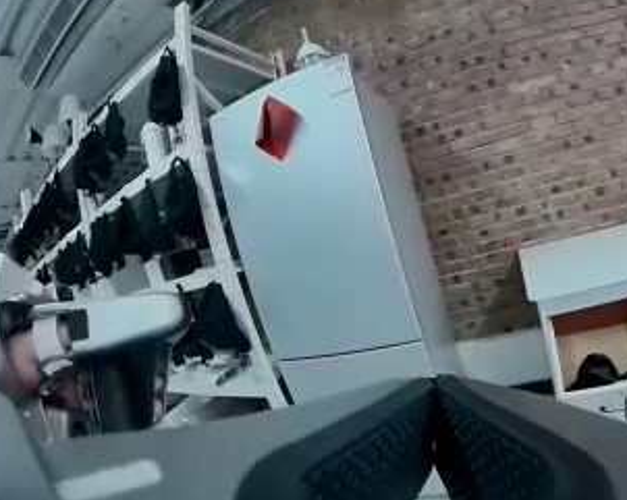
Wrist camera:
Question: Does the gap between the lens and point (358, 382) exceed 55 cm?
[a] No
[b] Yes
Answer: [b] Yes

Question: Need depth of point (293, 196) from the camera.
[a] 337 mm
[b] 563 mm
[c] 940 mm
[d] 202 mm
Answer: [c] 940 mm

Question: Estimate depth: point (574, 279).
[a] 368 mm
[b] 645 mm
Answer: [b] 645 mm

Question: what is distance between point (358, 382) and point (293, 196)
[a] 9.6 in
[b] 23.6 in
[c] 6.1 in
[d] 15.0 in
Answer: [b] 23.6 in

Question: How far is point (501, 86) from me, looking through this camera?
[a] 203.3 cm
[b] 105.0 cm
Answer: [b] 105.0 cm

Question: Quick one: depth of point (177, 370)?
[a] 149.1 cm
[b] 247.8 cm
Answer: [a] 149.1 cm

